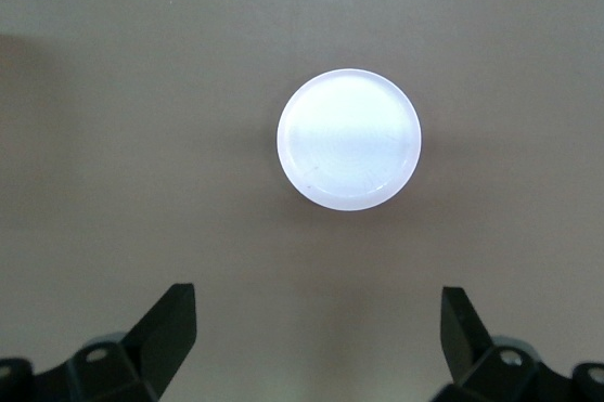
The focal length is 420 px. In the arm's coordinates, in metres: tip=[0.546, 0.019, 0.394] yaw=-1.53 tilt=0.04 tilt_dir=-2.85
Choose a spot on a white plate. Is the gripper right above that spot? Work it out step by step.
White plate: pixel (348, 130)
Where the gripper would land: (335, 142)
Error right in the picture ~ 0.018 m
Error up in the picture ~ 0.016 m
Picture right, in the arm's axes = (cos(yaw), sin(yaw)) = (cos(-1.53), sin(-1.53)) = (0.041, -0.999)
Picture up, in the arm's axes = (-sin(yaw), cos(yaw)) = (0.999, 0.041)
Move = error right * picture right + error up * picture up = 0.018 * (0.041, -0.999) + 0.016 * (0.999, 0.041) = (0.017, -0.017) m
Target = tip + move = (0.546, 0.019) + (0.017, -0.017) = (0.563, 0.002) m
Length of the move = sqrt(0.017**2 + (-0.017)**2) = 0.024 m
Lined up (within 0.02 m)? 0.024 >= 0.02, so no
